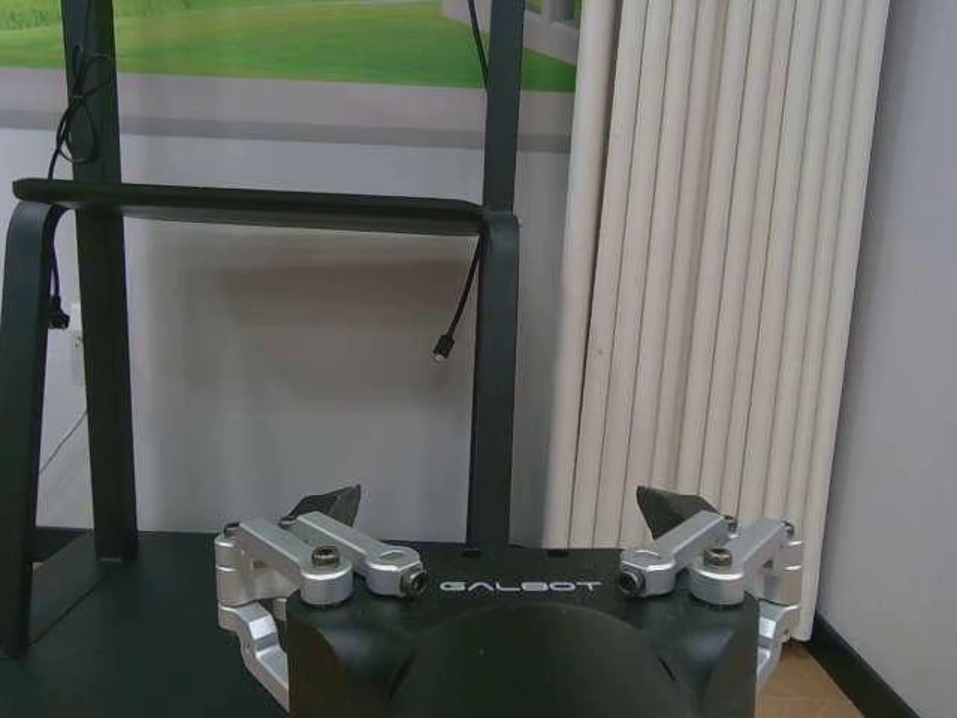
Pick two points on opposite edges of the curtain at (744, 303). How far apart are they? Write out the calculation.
Physical span ≈ 37.0 cm
Edges: (564, 282), (852, 317)
Span in pixels = √((852 - 564)² + (317 - 282)²) = 290 px
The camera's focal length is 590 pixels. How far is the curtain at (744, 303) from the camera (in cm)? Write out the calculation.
Depth = focal length · physical span / span in pixels = 590 · 37.0 / 290 = 75.3 cm
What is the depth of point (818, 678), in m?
0.785
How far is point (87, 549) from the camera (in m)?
0.847
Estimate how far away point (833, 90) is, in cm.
69.9
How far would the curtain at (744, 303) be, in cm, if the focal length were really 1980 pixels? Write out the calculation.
Depth = focal length · physical span / span in pixels = 1980 · 37.0 / 290 = 252.6 cm
